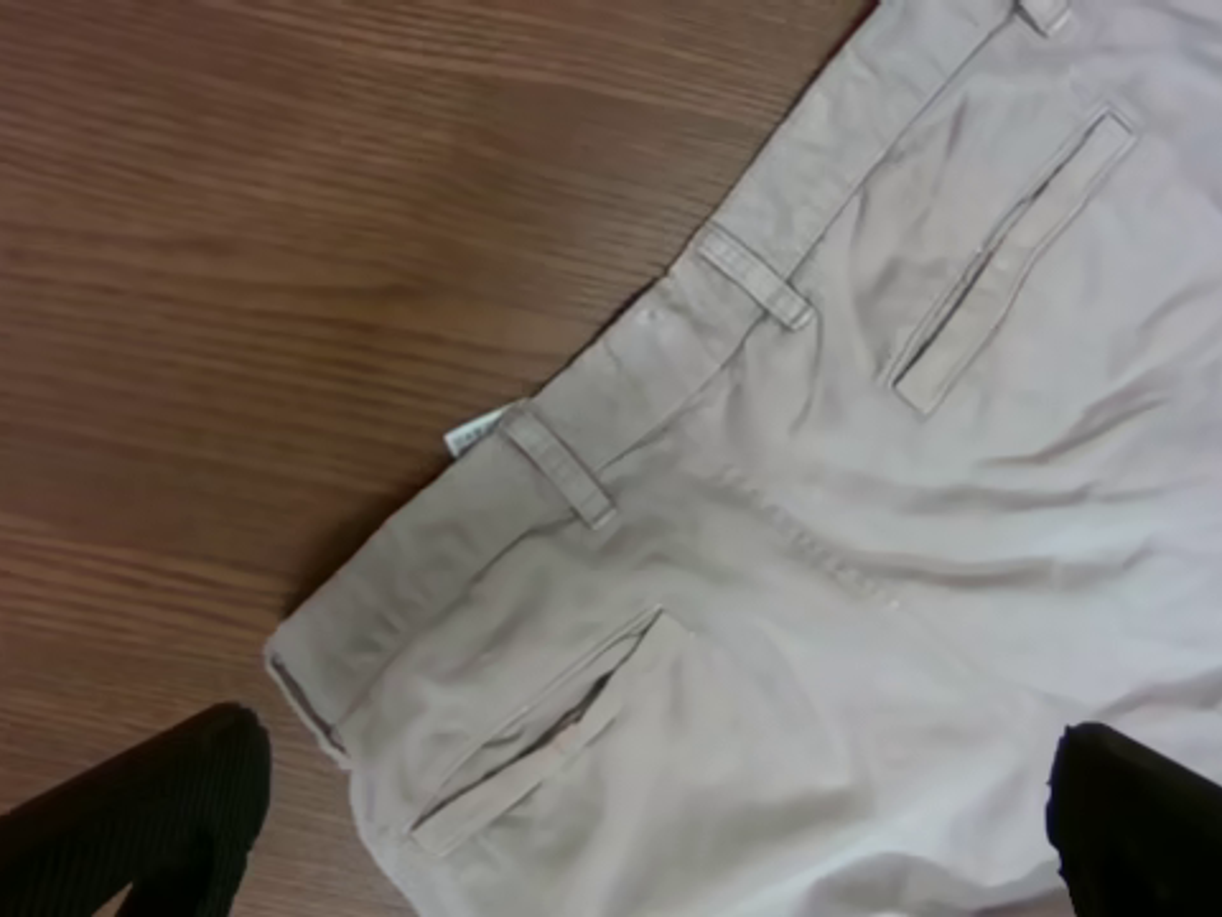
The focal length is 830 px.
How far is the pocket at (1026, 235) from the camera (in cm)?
33.8
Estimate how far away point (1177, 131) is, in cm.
33.6
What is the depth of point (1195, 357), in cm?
34.8
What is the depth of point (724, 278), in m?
0.326
